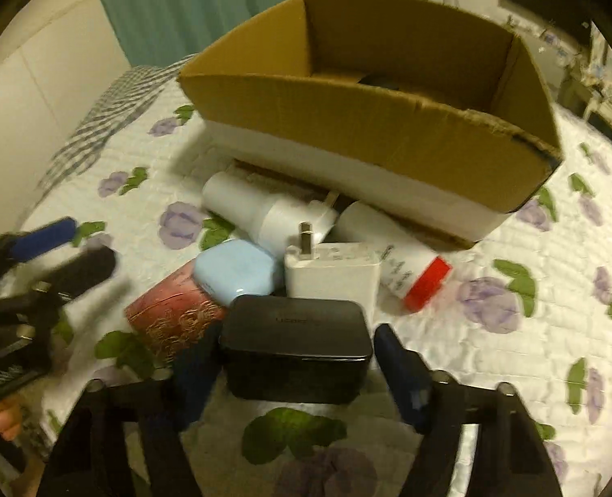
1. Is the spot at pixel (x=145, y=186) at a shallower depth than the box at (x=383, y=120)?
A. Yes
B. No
B
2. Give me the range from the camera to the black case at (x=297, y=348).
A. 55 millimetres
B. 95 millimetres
B
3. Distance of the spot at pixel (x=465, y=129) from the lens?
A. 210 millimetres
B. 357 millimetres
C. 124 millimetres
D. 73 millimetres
D
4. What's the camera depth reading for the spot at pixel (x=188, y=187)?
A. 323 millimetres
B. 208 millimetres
B
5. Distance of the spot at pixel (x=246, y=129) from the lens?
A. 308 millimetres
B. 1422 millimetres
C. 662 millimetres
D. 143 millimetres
D
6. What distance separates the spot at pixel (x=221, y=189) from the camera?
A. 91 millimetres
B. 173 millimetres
B
